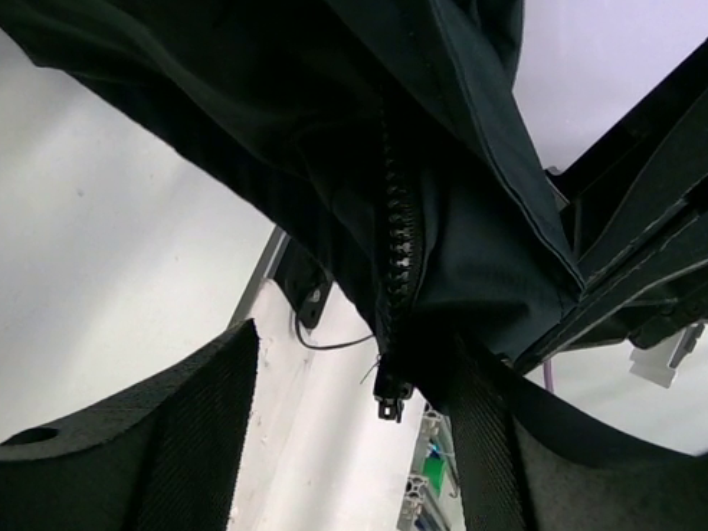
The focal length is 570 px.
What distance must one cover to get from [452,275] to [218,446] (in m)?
0.06

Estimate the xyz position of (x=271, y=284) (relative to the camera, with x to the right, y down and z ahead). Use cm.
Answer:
(-5.8, 1.3, 40.1)

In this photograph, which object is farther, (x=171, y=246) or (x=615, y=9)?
(x=615, y=9)

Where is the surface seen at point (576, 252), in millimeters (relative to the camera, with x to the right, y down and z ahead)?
(66, -4, 164)

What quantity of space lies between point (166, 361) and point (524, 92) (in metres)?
0.55

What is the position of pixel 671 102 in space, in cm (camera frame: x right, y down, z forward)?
(9.9, -5.1, 17.1)

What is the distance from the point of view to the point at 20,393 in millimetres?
229

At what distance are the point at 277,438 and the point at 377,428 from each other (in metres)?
0.25

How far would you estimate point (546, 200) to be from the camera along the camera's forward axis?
138 mm

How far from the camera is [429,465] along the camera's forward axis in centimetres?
90.4

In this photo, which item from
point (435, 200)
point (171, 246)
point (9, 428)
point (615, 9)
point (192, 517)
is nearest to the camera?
point (192, 517)

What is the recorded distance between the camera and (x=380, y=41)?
4.53 inches

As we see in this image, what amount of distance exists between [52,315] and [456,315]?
0.18 m

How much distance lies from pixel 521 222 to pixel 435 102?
3.7cm

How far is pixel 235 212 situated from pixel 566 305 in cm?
25.4

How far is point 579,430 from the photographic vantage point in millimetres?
79

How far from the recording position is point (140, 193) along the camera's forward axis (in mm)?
281

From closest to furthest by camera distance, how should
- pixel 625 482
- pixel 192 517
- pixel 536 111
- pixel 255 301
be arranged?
pixel 625 482 < pixel 192 517 < pixel 255 301 < pixel 536 111

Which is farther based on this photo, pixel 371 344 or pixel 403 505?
pixel 403 505

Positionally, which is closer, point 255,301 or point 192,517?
point 192,517

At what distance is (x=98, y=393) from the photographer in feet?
0.87

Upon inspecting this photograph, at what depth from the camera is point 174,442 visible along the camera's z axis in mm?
90

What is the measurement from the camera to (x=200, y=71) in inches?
5.60
